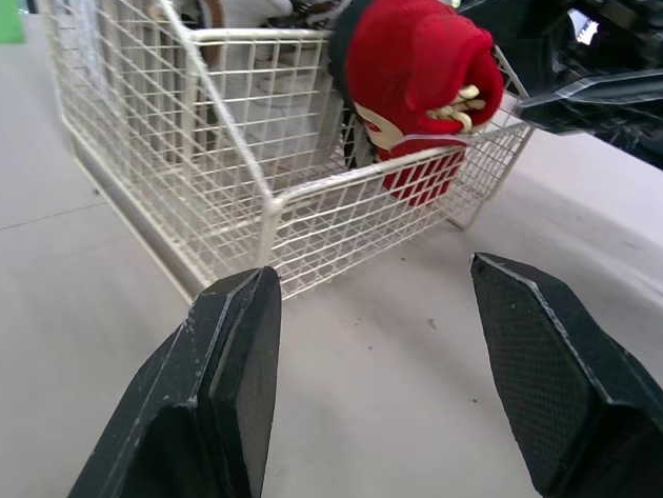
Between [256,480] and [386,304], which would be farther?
[386,304]

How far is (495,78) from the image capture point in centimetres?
18.0

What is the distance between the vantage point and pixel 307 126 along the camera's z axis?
26.0cm

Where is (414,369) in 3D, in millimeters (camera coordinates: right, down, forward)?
(45, 65, 225)

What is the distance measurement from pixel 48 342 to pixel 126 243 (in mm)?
72

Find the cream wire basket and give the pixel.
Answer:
(154, 154)

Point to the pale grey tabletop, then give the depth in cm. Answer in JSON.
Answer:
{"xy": [384, 417], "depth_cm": 19.9}

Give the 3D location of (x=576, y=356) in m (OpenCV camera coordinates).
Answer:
(0.036, 0.016, 0.061)

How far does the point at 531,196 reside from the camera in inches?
16.43

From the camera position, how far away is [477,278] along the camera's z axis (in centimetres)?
10.1

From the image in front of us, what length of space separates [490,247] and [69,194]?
0.302m

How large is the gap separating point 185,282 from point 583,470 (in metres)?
0.205

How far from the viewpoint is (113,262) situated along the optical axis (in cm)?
22.9

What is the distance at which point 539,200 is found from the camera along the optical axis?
413mm

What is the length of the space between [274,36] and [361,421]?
0.594 feet

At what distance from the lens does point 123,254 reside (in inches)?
9.23

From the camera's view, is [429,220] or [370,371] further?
[429,220]

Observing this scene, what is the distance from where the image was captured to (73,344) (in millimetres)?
188
